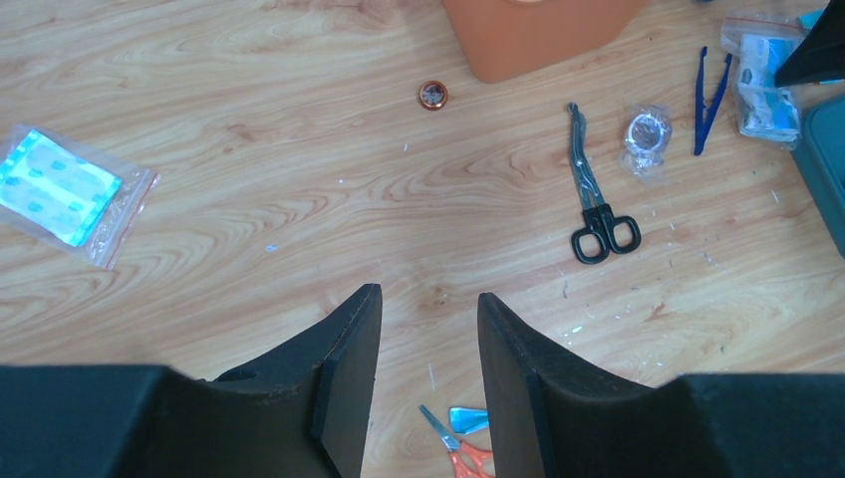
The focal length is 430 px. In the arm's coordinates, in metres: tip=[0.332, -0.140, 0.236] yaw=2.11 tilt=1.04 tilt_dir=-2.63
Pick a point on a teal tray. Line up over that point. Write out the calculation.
Teal tray: at (819, 153)
Going straight down, the gripper lands at: (420, 307)
Offset right in the image: about 0.356 m
Offset up in the image: about 0.141 m
Image right, in the arm's axes = (cos(yaw), sin(yaw)) = (cos(2.11), sin(2.11)) = (-0.513, 0.858)
Image up, in the arm's axes = (-sin(yaw), cos(yaw)) = (-0.858, -0.513)
Move = offset right * image right + offset up * image up = 0.356 * (-0.513, 0.858) + 0.141 * (-0.858, -0.513) = (-0.304, 0.233) m
Goal = tip + move = (0.332, -0.140) + (-0.304, 0.233) = (0.028, 0.093) m
Length of the move = sqrt((-0.304)^2 + 0.233^2) = 0.383 m
Lined up to begin with (within 0.02 m)? 0.383 >= 0.02, so no
